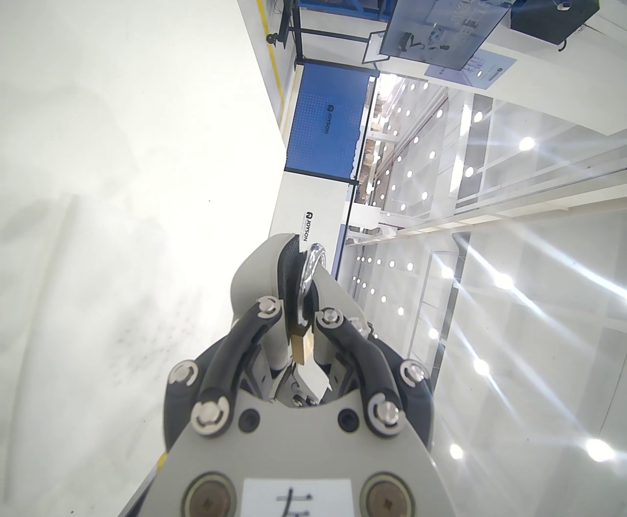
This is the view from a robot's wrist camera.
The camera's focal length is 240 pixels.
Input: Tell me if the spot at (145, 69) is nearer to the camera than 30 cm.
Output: Yes
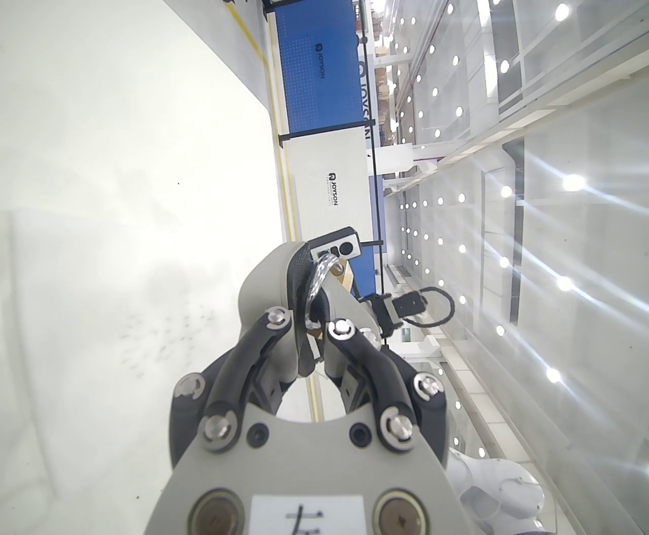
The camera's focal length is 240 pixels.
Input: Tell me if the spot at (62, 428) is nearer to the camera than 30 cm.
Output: Yes
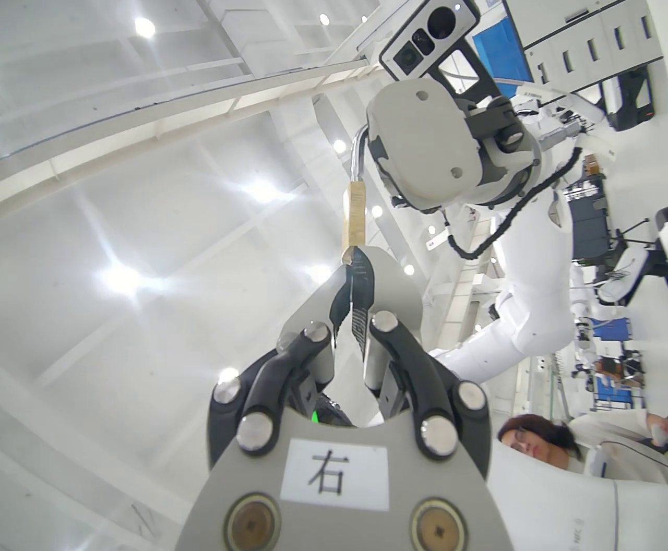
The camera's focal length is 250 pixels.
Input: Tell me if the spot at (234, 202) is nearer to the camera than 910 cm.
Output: Yes
